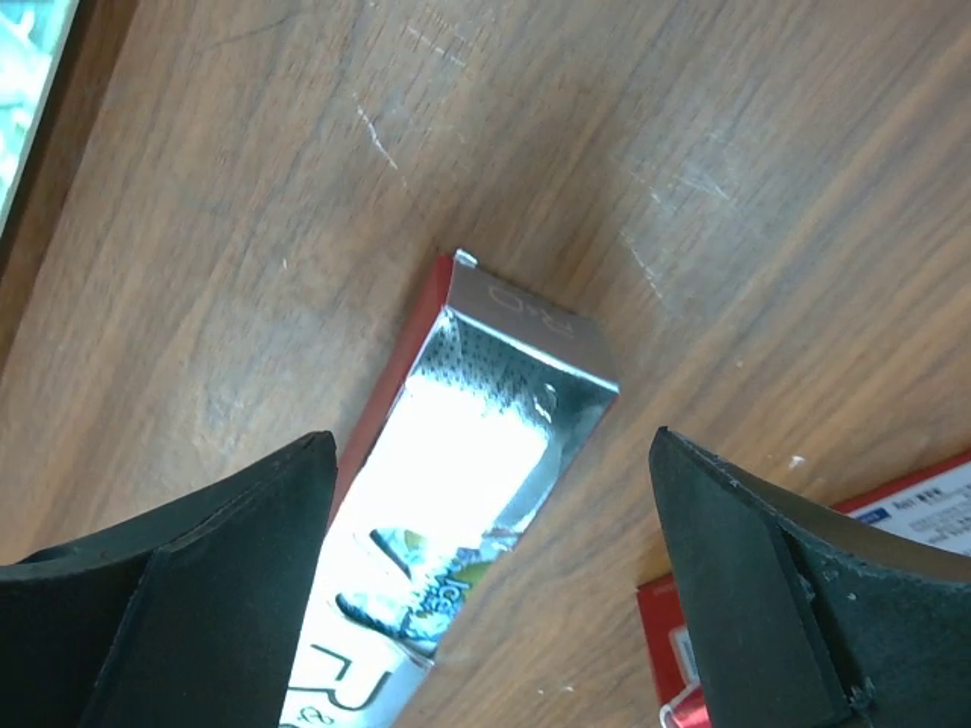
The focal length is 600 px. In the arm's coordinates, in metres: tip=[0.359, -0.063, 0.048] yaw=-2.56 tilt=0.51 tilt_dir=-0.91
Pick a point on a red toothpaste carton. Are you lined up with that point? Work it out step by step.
Red toothpaste carton: at (501, 381)
Going straight down, the gripper lands at: (491, 445)
Error right in the picture: about 0.002 m
Error up in the picture: about 0.020 m
Picture right, in the arm's axes = (cos(yaw), sin(yaw)) = (cos(-2.56), sin(-2.56)) = (-0.836, -0.549)
Picture up, in the arm's axes = (-sin(yaw), cos(yaw)) = (0.549, -0.836)
Move = error right * picture right + error up * picture up = 0.002 * (-0.836, -0.549) + 0.020 * (0.549, -0.836) = (0.009, -0.018) m
New position = tip + move = (0.359, -0.063) + (0.009, -0.018) = (0.368, -0.081) m
Distance to move = sqrt(0.009^2 + (-0.018)^2) = 0.02012 m
Lined up (within 0.02 m)? 0.02012 >= 0.02, so no
